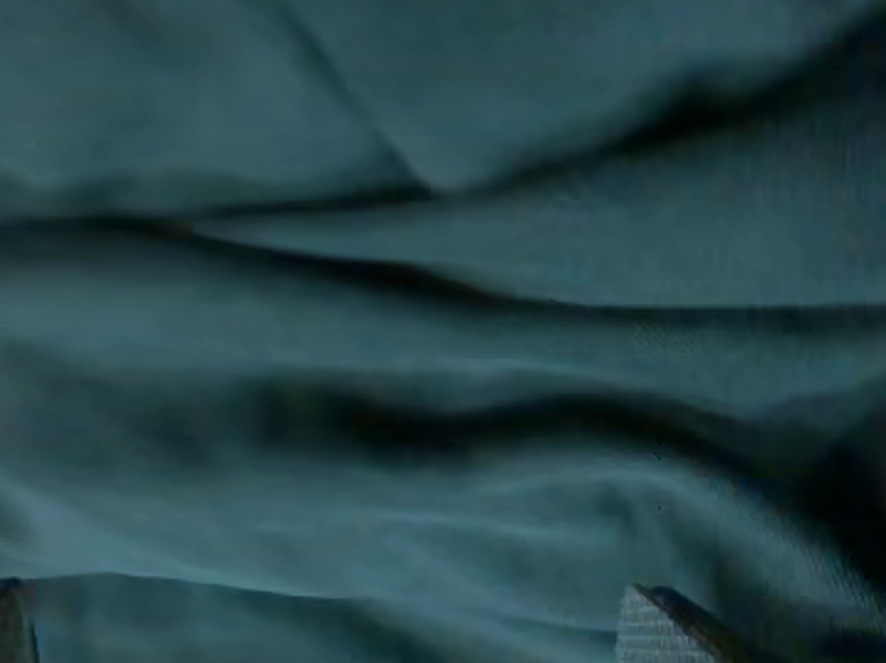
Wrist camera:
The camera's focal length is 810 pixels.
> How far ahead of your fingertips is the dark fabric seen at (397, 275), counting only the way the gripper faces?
Approx. 2.1 in
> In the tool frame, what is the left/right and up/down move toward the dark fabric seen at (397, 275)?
Right by 0.3 in, up by 0.9 in
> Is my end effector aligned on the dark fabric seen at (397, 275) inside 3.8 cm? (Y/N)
Y
